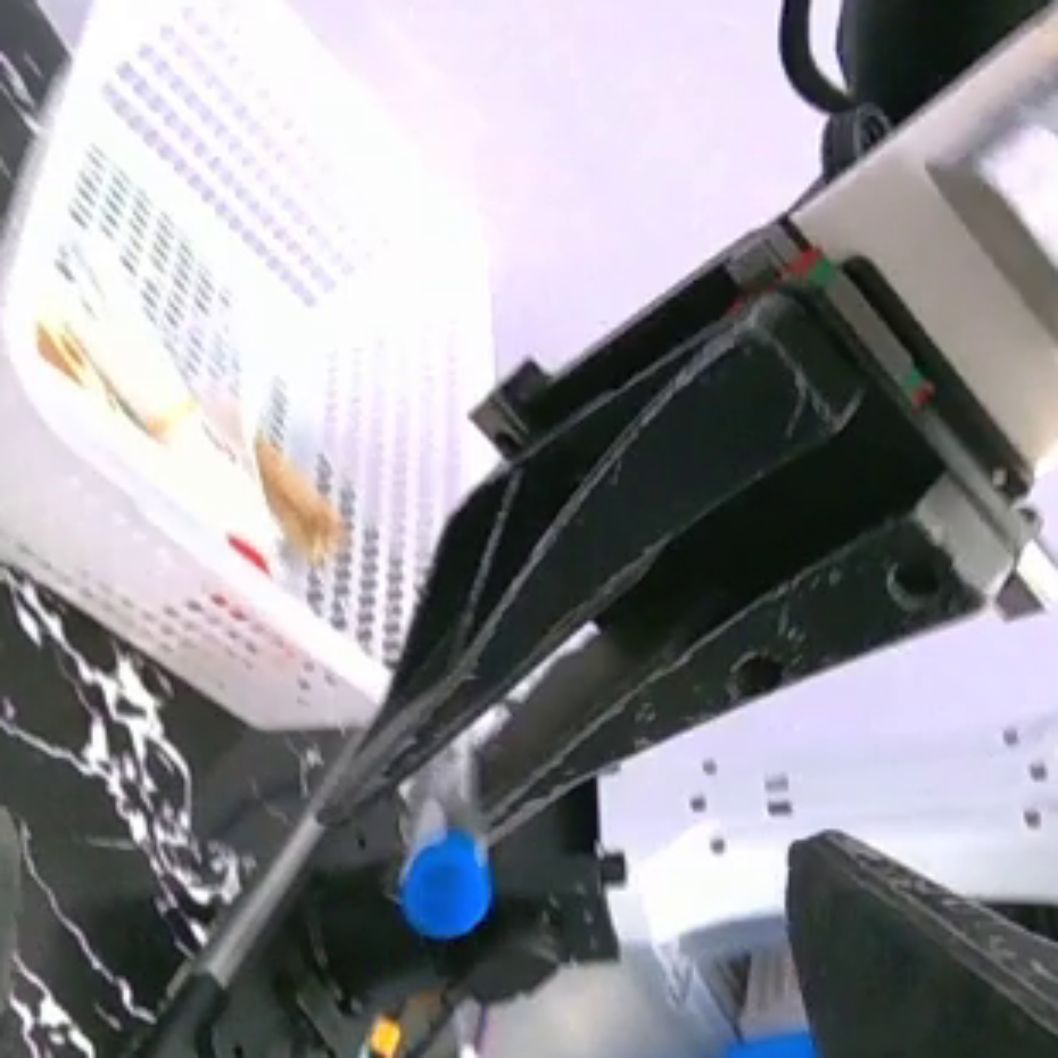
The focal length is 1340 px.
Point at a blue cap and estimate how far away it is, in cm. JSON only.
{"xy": [445, 895], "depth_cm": 20.2}
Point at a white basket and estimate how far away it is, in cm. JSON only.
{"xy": [308, 274], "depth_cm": 73.7}
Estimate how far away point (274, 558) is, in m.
0.600
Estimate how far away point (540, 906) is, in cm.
49.6
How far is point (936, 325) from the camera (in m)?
0.206
